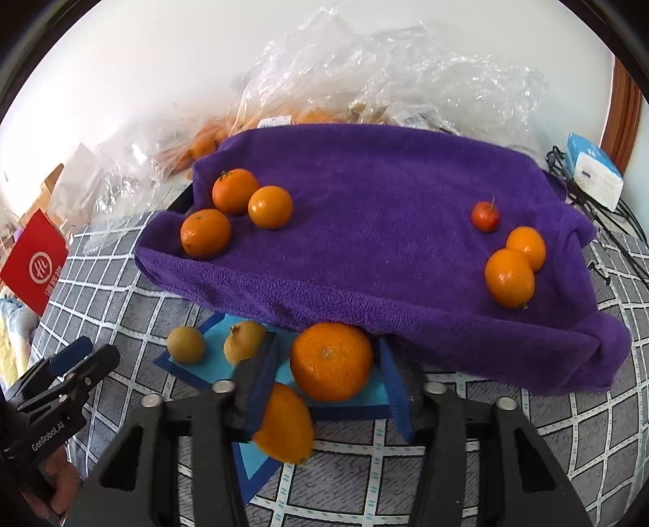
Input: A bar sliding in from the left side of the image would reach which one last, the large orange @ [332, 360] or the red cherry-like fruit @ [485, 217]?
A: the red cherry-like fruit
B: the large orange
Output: A
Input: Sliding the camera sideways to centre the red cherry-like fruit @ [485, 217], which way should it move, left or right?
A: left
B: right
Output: B
